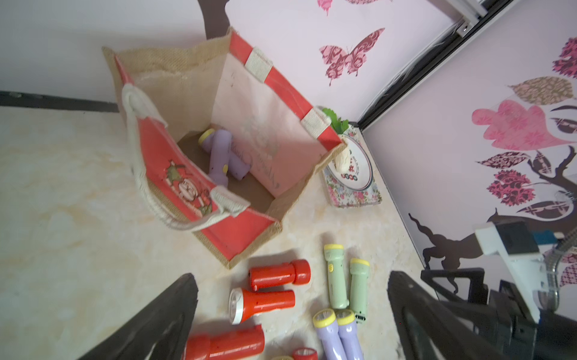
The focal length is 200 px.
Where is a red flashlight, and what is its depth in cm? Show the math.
Position in the image: (267, 276)
Edges: (250, 280), (310, 270)
Span in the image = √((310 - 250)² + (280 - 270)²) = 61 px
Physical span ≈ 12.1 cm
Distance = focal length × physical span / span in the image = 200 × 12.1 / 61 = 39.7 cm
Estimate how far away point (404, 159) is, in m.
0.759
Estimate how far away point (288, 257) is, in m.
0.447
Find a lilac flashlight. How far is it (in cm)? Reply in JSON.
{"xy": [325, 324], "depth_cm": 38.2}
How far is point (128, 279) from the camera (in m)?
0.308
